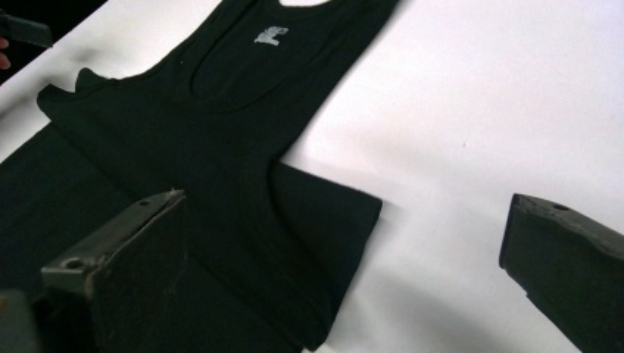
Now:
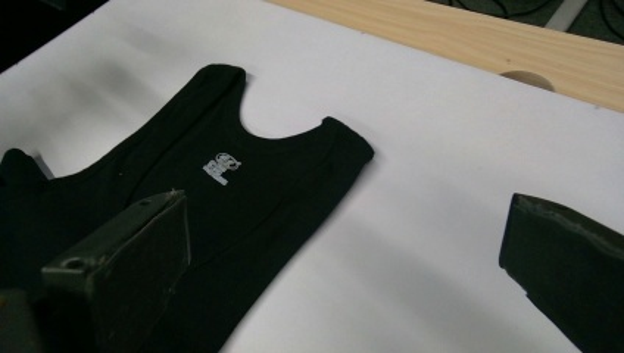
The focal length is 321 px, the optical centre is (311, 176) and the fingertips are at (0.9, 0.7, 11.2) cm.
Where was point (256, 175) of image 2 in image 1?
[303, 32]
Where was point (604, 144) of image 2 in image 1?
out of view
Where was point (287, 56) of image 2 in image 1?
out of view
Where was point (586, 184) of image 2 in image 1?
out of view
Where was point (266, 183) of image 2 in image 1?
[314, 33]
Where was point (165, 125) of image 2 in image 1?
[215, 25]
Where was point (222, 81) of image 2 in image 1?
out of view
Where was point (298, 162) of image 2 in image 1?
[339, 13]
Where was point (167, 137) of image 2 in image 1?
[218, 31]
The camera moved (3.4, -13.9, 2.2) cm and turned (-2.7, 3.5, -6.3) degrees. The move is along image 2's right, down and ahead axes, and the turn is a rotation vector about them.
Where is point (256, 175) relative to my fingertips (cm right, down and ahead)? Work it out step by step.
Match in image 1: (303, 32)
Lens distortion: small
Corrected for the turn = (303, 32) rotated by (2.7, -3.5, 6.3) degrees = (300, 12)
Shift in y = 12 - 175 = -163 px
Pixels from centre = 12 - 176 = -164 px
Depth = (focal length · move down - pixels from centre · move ahead) / shift = (321 · (-13.9) - (-164) · 2.2) / (-163) = (-4461.9 - (-360.8)) / (-163) = -4101.1 / (-163) = 25.2 cm
Right of the camera = (x - centre x) · depth / focal length = (256 - 311) · 25.2 / 321 = -4.3 cm
Down from the camera = (y - centre y) · depth / focal length = (175 - 176) · 25.2 / 321 = -0.1 cm
From the fingertips = (right, down, depth) - fingertips = (-4.3, -0.1, 25.2) - (0.9, 0.7, 11.2) = (-5.2, -0.8, 14.0) cm
Would the fingertips close on that exact spot? no
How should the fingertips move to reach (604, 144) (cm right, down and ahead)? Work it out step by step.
Match in image 1: out of view, so can't triangulate
Depth ≈ 20.5 cm
Right of the camera ≈ 18.9 cm
Down from the camera ≈ -2.0 cm
From the fingertips = (right, down, depth) - fingertips = (18.9, -2.0, 20.5) - (0.9, 0.7, 11.2) = (18.0, -2.7, 9.3) cm
Would the fingertips close on that exact spot? no
